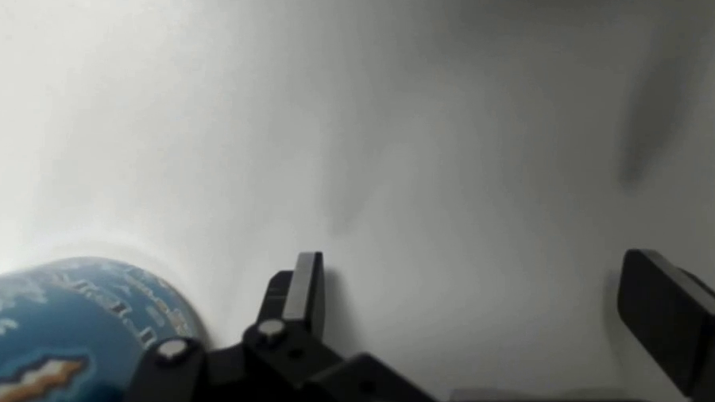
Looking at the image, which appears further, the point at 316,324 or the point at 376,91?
the point at 376,91

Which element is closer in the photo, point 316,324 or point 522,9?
point 316,324

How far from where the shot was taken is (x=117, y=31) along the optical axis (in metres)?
0.165

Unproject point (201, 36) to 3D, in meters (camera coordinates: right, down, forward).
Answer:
(-0.048, -0.050, 0.167)

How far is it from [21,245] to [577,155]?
0.577ft

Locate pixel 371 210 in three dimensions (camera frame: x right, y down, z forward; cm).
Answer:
(0.4, 0.3, 17.3)

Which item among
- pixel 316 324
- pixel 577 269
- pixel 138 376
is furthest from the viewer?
pixel 577 269

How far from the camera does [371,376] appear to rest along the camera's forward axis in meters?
0.091

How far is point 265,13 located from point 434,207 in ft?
0.263

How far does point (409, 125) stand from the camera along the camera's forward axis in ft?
0.568

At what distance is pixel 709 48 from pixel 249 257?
16.7 centimetres

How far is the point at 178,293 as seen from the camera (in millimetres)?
168

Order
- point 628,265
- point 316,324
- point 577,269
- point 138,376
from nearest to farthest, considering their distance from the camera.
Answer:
point 138,376 → point 316,324 → point 628,265 → point 577,269

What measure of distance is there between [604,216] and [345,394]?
0.418 ft

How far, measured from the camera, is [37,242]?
16.4 cm

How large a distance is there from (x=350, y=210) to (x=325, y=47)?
0.052 meters

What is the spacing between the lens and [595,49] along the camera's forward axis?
0.178 metres

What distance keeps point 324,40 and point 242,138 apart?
0.040 meters

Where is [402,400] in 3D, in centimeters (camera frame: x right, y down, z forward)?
(0.7, 3.1, 8.5)

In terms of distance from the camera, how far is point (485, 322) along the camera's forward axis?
0.177 metres

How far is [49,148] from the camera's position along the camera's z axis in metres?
0.164

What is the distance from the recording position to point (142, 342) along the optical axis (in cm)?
13.3

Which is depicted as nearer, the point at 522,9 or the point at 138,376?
the point at 138,376
